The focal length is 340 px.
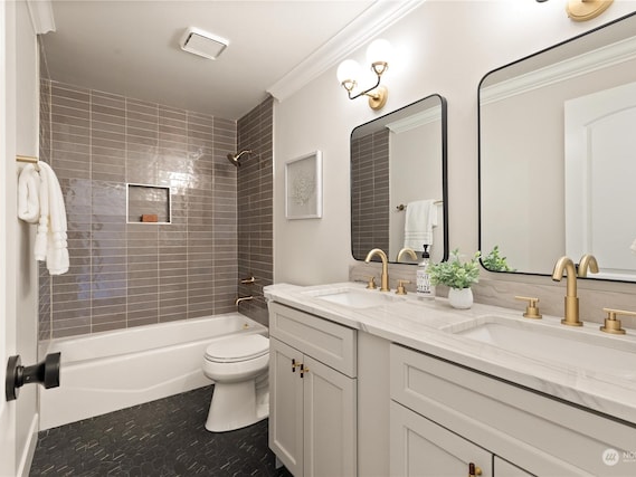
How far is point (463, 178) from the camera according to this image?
1.44 meters

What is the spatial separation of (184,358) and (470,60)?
108 inches

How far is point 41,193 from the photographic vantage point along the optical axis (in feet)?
4.51

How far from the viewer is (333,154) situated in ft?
7.16

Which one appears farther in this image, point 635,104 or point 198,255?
point 198,255

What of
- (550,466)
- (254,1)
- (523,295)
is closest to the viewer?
(550,466)

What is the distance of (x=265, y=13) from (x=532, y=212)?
1679mm

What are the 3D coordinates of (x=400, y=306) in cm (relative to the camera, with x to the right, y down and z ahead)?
(34, 28, 137)

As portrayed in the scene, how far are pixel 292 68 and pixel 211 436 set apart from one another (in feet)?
8.16

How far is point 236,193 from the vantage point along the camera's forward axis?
3.54 m

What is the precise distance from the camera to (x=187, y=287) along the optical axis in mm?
3265

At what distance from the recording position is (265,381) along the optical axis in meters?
2.49

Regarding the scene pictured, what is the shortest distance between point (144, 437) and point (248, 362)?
0.74m

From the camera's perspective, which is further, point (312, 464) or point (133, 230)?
point (133, 230)

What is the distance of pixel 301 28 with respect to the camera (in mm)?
1957

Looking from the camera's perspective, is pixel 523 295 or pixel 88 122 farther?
pixel 88 122

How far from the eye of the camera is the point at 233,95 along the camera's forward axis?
289 cm

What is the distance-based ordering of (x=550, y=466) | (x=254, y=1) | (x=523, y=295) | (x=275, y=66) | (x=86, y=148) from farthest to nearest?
(x=86, y=148) > (x=275, y=66) > (x=254, y=1) > (x=523, y=295) > (x=550, y=466)

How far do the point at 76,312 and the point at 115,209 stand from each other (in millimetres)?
898

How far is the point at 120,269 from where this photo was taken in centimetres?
298

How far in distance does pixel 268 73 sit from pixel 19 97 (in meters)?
1.51

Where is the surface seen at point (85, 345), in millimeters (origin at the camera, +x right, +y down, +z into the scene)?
(-1838, 850, 2713)

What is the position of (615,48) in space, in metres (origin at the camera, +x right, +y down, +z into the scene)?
(0.93, -0.59, 1.02)
